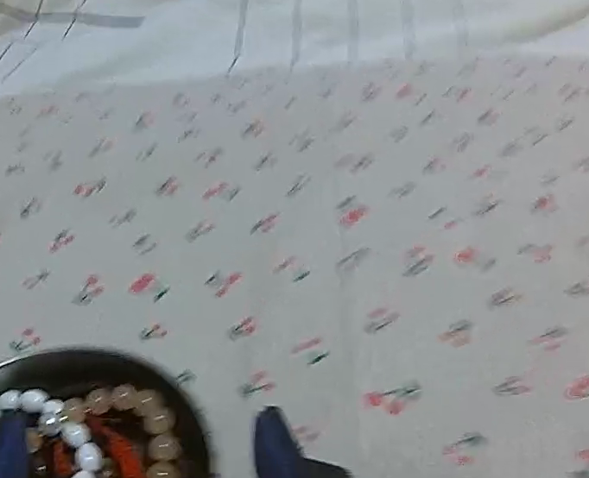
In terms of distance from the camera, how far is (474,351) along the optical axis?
0.663ft

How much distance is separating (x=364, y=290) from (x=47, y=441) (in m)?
0.145

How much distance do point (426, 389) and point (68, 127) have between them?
0.312 meters

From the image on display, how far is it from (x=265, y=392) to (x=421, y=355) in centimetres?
6.4

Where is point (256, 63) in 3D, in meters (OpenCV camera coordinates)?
(-0.029, -0.161, 0.471)

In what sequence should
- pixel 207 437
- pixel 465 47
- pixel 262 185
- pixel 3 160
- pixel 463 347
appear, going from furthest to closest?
pixel 465 47 → pixel 3 160 → pixel 262 185 → pixel 463 347 → pixel 207 437

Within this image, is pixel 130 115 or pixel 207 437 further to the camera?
pixel 130 115

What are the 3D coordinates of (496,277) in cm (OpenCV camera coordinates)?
(9.5, 1.5, 23.5)

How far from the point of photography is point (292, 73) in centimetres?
41.8

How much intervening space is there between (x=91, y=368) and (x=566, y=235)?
234 millimetres

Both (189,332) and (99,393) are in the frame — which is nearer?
(99,393)

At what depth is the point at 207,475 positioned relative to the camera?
0.425 ft

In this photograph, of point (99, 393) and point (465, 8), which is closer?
point (99, 393)

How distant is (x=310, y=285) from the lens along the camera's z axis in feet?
0.782

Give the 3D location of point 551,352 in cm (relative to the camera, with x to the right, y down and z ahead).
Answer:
(10.8, 4.1, 19.7)

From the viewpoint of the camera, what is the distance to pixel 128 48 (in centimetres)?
48.0

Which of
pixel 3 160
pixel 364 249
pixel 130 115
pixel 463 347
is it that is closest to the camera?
pixel 463 347

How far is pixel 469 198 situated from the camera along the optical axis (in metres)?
0.283

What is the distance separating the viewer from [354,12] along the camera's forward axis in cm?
50.0

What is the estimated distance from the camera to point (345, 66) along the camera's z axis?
423 millimetres

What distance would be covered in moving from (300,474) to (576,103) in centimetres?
36.4

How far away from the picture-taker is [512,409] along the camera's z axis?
179 millimetres

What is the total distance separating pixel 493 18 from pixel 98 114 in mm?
397
